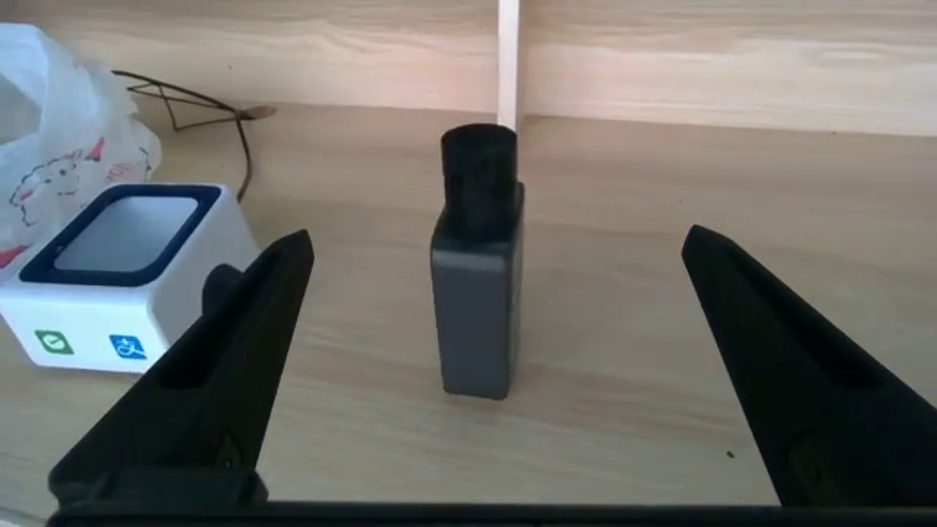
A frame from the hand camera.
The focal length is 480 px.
The bottle width? A rough figure will do. Say it as you would aloud.
Four centimetres
Which has the larger distance to the camera, the scanner or the bottle?
The scanner
